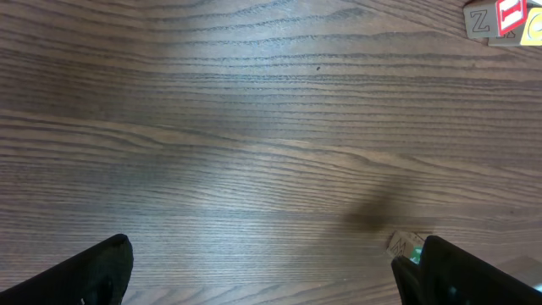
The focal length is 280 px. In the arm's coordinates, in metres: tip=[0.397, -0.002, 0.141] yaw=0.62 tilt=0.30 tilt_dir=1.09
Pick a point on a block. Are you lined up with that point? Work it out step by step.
Block: at (494, 17)
Spot straight below the gripper: (224, 138)
Gap right in the picture ~ 0.225 m
Gap up in the picture ~ 0.100 m
Picture right, in the arm's axes = (cos(yaw), sin(yaw)) = (cos(0.62), sin(0.62)) = (0.814, 0.581)
Picture up, in the arm's axes = (-sin(yaw), cos(yaw)) = (-0.581, 0.814)
Move = gap right * picture right + gap up * picture up = 0.225 * (0.814, 0.581) + 0.100 * (-0.581, 0.814) = (0.125, 0.212) m
Target = tip + move = (0.397, -0.002) + (0.125, 0.212) = (0.522, 0.210) m
Length of the move = sqrt(0.125**2 + 0.212**2) = 0.246 m
Lined up (within 0.02 m)? 0.246 >= 0.02, so no
